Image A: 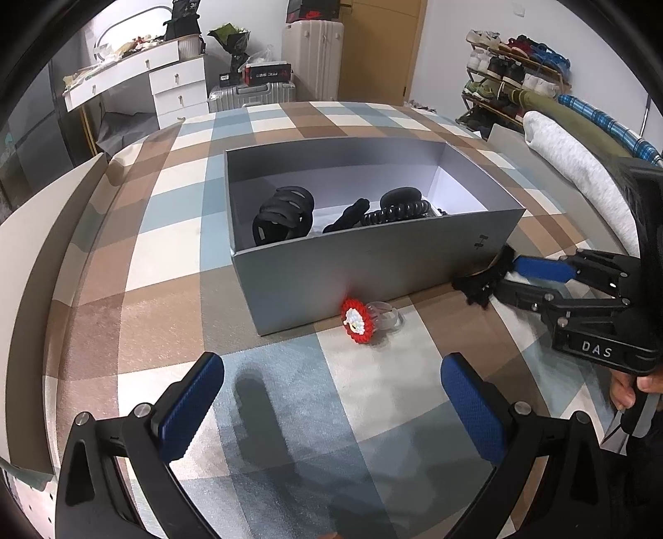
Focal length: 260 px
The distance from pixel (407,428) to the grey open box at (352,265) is 8.7 cm.
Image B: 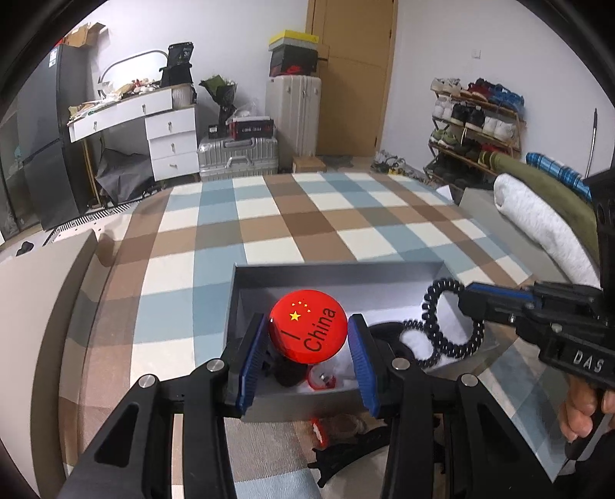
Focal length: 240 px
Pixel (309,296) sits 12.8 cm from the camera.
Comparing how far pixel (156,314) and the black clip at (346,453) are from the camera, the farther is pixel (156,314).
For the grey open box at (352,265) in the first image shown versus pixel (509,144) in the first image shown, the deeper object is pixel (509,144) in the first image shown.
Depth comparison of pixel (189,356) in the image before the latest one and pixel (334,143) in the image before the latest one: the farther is pixel (334,143) in the image before the latest one.
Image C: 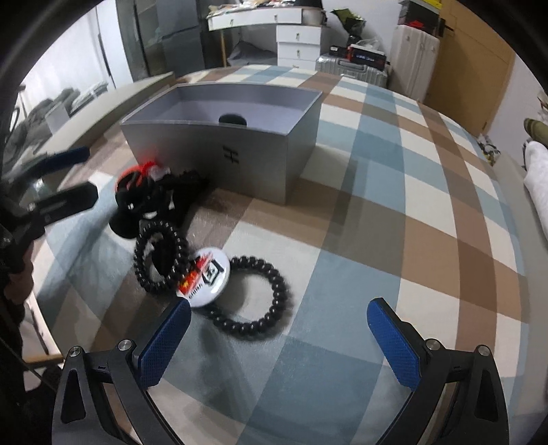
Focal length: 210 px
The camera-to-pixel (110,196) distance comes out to 17.8 cm.
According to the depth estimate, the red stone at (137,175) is 12.4 cm from the camera.
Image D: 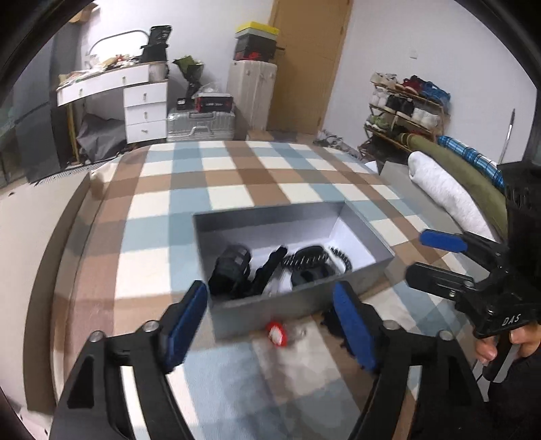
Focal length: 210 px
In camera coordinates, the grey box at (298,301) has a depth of 15.3 cm.
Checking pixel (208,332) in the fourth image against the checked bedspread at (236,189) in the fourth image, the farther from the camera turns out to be the checked bedspread at (236,189) in the fourth image.
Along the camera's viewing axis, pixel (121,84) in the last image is 89.7 cm out.
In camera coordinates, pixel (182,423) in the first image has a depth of 6.6 cm.
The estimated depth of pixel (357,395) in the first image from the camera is 12.0 cm.
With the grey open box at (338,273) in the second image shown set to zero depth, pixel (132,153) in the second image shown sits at 123.4 cm.
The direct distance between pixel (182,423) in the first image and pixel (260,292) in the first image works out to 6.2 cm.
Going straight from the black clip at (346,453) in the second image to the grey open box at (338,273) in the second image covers 13.2 cm.
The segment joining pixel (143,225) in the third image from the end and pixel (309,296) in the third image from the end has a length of 32.9 cm.
